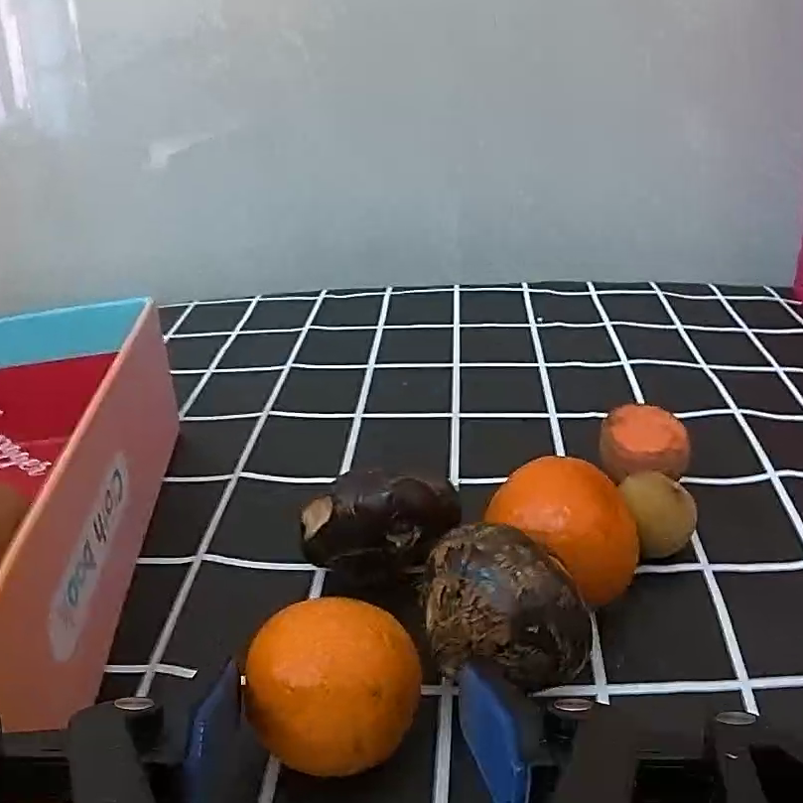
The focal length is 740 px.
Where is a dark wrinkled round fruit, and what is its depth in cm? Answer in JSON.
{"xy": [501, 602], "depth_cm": 15.7}
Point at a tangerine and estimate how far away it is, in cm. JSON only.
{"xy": [331, 669], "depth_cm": 13.6}
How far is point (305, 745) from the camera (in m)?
0.14
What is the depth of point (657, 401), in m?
0.29
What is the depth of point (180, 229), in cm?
45.4
